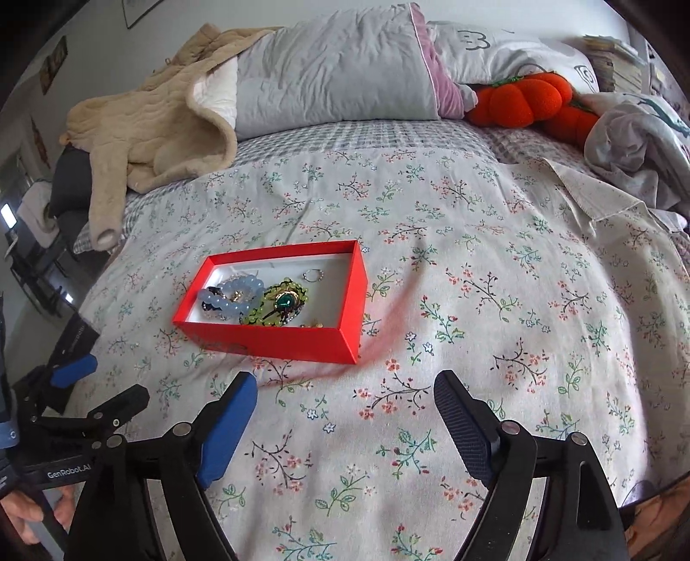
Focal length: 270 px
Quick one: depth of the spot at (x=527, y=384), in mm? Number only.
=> 175
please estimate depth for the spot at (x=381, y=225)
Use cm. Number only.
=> 33.5
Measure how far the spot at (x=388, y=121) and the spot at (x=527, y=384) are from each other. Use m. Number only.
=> 0.702
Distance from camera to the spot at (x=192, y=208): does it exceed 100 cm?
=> no
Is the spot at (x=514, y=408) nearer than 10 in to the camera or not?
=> yes
